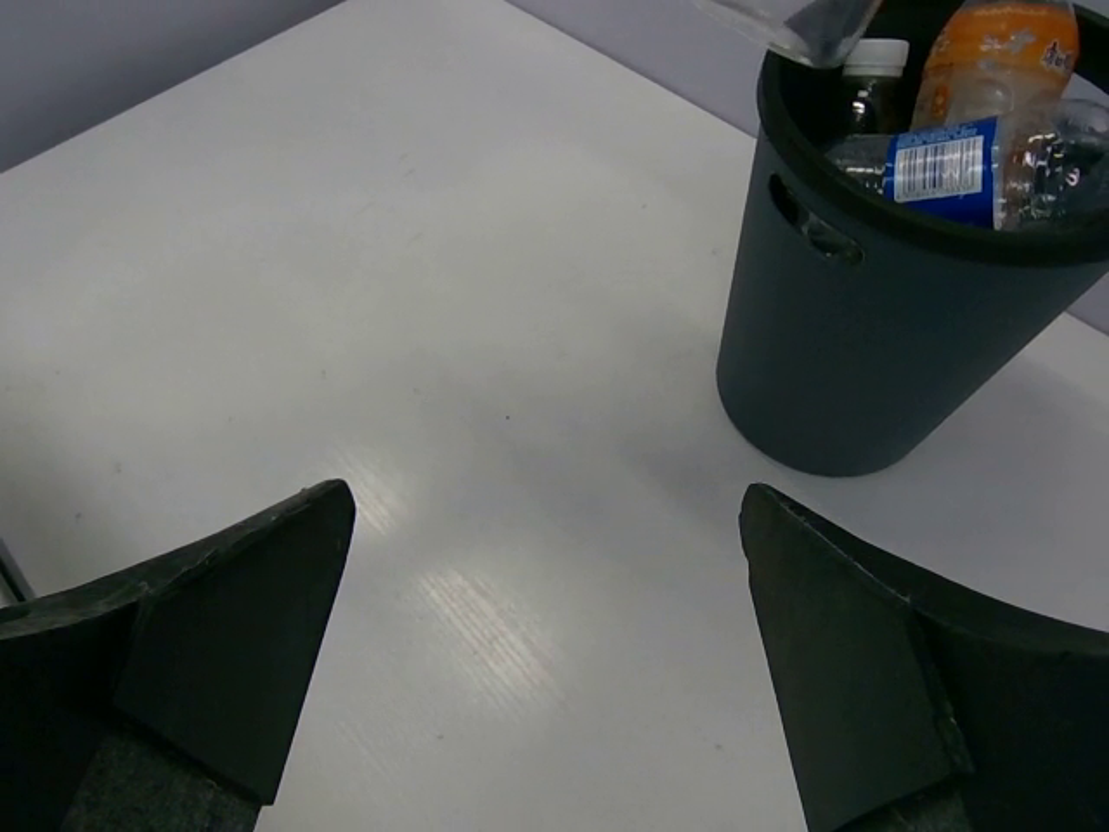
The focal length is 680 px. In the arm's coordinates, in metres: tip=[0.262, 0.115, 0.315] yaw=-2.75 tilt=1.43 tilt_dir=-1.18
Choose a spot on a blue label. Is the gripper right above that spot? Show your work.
Blue label: pixel (938, 165)
Going straight down, the gripper lands at: (567, 711)
Offset right in the image ≈ 0.159 m
Offset up in the image ≈ 0.177 m
Image right, in the arm's axes = (cos(yaw), sin(yaw)) = (cos(-2.75), sin(-2.75)) = (-0.924, -0.382)
Image up, in the arm's axes = (-sin(yaw), cos(yaw)) = (0.382, -0.924)
Move = offset right × image right + offset up × image up = 0.159 × (-0.924, -0.382) + 0.177 × (0.382, -0.924) = (-0.079, -0.224) m
New position = tip + move = (0.262, 0.115) + (-0.079, -0.224) = (0.183, -0.109) m
Length of the move = √((-0.079)² + (-0.224)²) = 0.238 m
Lined up (within 0.02 m)? 0.238 ≥ 0.02, so no
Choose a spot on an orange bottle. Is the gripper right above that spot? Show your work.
Orange bottle: pixel (1002, 56)
Going straight down, the gripper lands at: (567, 711)
Offset right in the image ≈ 0.201 m
Offset up in the image ≈ 0.238 m
Image right, in the arm's axes = (cos(yaw), sin(yaw)) = (cos(-2.75), sin(-2.75)) = (-0.924, -0.382)
Image up, in the arm's axes = (-sin(yaw), cos(yaw)) = (0.382, -0.924)
Move = offset right × image right + offset up × image up = 0.201 × (-0.924, -0.382) + 0.238 × (0.382, -0.924) = (-0.095, -0.297) m
New position = tip + move = (0.262, 0.115) + (-0.095, -0.297) = (0.167, -0.182) m
Length of the move = √((-0.095)² + (-0.297)²) = 0.312 m
Lined up (within 0.02 m)? 0.312 ≥ 0.02, so no
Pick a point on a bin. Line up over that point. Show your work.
Bin: pixel (863, 333)
Going straight down, the gripper lands at: (567, 711)
Offset right in the image ≈ 0.147 m
Offset up in the image ≈ 0.146 m
Image right, in the arm's axes = (cos(yaw), sin(yaw)) = (cos(-2.75), sin(-2.75)) = (-0.924, -0.382)
Image up, in the arm's axes = (-sin(yaw), cos(yaw)) = (0.382, -0.924)
Move = offset right × image right + offset up × image up = 0.147 × (-0.924, -0.382) + 0.146 × (0.382, -0.924) = (-0.080, -0.191) m
New position = tip + move = (0.262, 0.115) + (-0.080, -0.191) = (0.182, -0.076) m
Length of the move = √((-0.080)² + (-0.191)²) = 0.207 m
Lined up already (within 0.02 m)? 0.207 ≥ 0.02, so no
